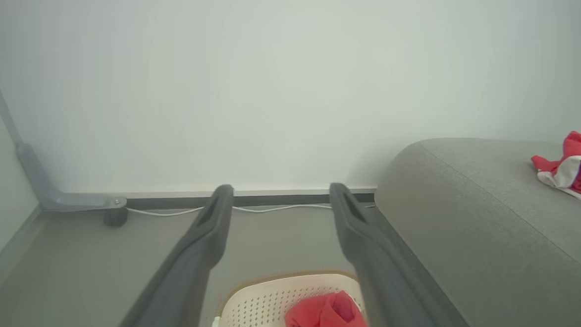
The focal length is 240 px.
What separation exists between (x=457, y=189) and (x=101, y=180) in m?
0.912

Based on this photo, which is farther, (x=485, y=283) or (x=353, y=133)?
(x=353, y=133)

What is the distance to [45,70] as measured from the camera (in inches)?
19.46

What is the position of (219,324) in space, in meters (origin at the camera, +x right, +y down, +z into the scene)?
(-0.108, 0.248, 0.355)

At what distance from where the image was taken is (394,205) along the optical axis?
680mm

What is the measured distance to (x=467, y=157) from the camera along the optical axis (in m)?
0.562

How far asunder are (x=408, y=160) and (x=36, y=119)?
3.071ft

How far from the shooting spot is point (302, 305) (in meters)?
0.462

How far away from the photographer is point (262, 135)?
70.5 centimetres

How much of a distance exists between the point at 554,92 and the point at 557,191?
0.689m

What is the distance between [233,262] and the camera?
2.060 ft

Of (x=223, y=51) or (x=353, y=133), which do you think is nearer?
(x=223, y=51)

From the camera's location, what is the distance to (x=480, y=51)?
2.312ft

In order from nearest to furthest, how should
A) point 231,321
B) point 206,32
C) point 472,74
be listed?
point 231,321, point 206,32, point 472,74

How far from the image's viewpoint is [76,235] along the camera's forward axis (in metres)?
0.623

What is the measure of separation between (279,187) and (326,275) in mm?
396

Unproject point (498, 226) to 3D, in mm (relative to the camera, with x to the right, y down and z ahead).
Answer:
(380, 115, 428)

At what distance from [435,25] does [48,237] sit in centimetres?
117.4

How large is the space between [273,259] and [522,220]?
54.3 cm

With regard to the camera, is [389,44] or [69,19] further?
[389,44]

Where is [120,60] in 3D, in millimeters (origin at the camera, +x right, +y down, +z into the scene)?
(-374, -229, 523)

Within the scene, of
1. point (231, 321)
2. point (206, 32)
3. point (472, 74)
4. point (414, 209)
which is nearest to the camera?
point (231, 321)

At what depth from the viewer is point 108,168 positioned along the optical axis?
2.141 feet
